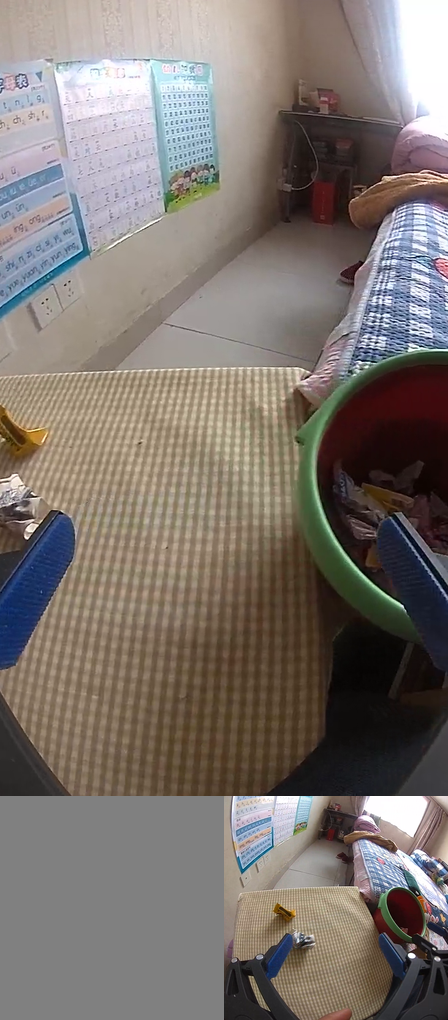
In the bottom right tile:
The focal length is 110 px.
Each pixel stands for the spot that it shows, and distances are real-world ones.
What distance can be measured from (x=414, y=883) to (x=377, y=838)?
865 mm

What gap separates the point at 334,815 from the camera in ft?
5.430

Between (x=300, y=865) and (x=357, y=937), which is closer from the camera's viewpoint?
(x=357, y=937)

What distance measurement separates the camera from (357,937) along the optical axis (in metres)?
0.358

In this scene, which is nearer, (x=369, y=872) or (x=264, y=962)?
(x=264, y=962)

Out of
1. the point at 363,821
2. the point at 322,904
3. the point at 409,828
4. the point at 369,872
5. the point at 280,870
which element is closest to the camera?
the point at 322,904

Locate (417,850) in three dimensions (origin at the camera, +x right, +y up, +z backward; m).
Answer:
(1.739, 1.215, -1.492)

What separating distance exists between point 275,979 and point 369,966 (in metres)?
0.293

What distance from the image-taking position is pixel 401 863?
1004 millimetres

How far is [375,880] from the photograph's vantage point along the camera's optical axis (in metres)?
0.510

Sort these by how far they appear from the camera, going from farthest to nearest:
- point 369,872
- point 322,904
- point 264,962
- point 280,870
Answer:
point 280,870 > point 369,872 > point 322,904 > point 264,962

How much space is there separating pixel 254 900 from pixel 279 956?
0.367 m

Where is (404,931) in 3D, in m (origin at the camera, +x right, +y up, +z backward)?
(0.313, -0.112, -0.405)

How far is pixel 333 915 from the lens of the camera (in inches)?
15.19

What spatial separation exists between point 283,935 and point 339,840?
7.875 feet

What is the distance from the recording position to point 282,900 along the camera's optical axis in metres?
0.363

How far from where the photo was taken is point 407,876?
2.394 feet

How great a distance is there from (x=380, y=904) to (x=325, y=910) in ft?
0.661

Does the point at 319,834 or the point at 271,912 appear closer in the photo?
the point at 271,912

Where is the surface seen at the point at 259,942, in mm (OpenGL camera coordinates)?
(-236, -110, -254)

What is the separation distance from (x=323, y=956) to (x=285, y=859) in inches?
43.69

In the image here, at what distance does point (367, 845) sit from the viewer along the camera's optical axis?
92.7 cm

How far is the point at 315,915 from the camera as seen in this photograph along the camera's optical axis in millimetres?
367
